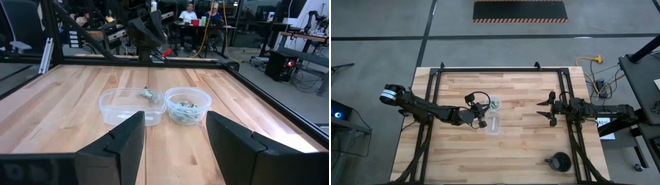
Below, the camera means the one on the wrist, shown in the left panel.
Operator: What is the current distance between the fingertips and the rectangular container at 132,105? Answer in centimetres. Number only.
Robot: 33.8
